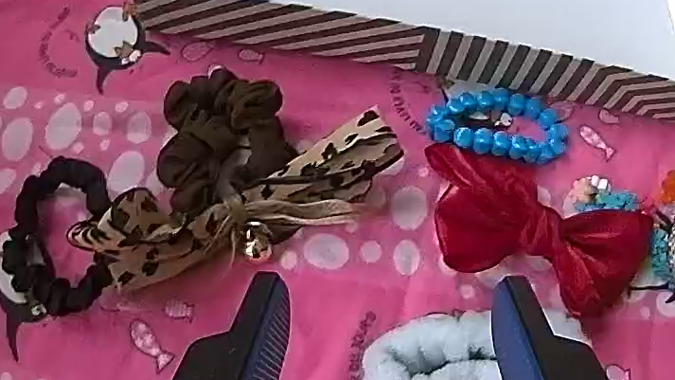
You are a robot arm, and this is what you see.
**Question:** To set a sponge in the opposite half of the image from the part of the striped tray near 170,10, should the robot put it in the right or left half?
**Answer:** Right

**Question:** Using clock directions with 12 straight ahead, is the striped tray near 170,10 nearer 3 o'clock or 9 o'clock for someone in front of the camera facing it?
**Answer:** 3 o'clock

